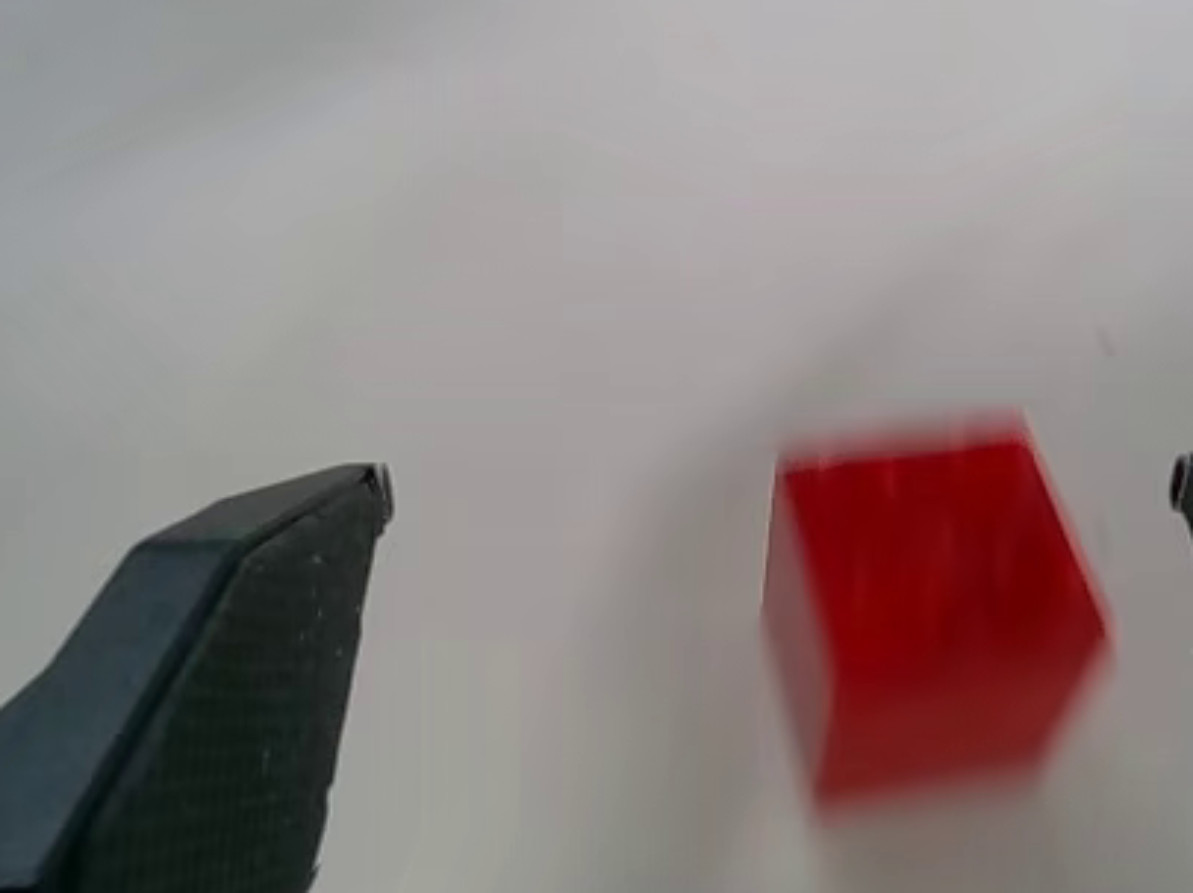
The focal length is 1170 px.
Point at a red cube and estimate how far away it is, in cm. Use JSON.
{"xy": [932, 596], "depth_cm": 13.1}
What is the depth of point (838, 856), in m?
0.150
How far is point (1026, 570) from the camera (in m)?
0.132
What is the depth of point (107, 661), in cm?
6.5
